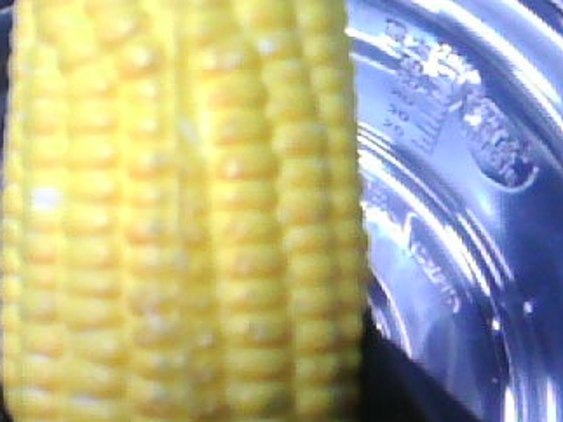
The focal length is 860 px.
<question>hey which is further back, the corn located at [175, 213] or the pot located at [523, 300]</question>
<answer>The pot</answer>
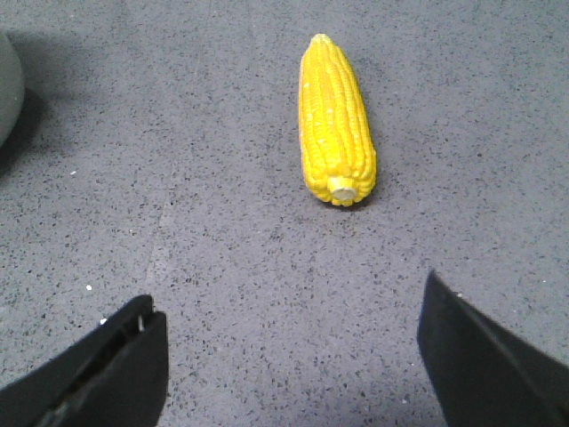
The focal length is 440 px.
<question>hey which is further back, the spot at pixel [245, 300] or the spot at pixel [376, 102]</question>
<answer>The spot at pixel [376, 102]</answer>
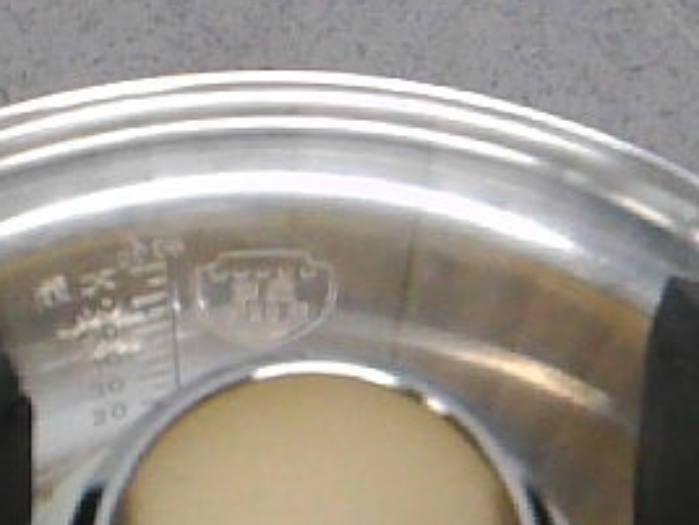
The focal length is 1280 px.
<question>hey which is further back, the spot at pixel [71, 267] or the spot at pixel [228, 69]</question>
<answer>The spot at pixel [228, 69]</answer>
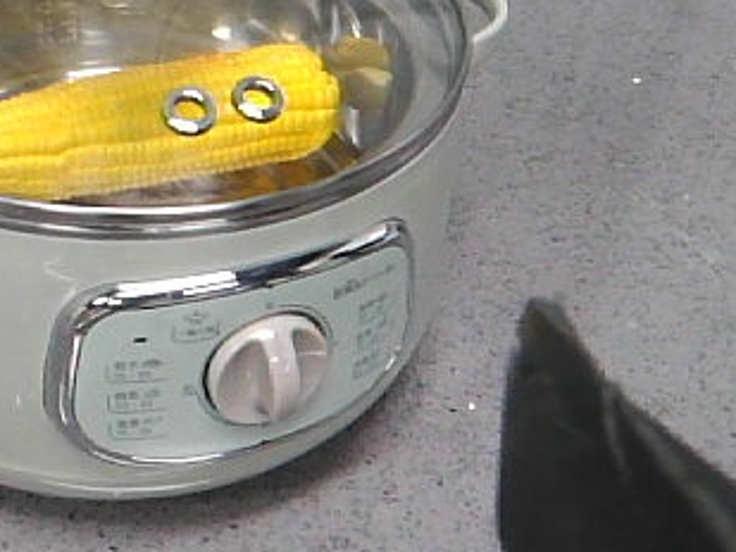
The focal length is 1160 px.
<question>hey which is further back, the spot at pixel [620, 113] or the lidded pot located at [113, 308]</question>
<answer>The spot at pixel [620, 113]</answer>
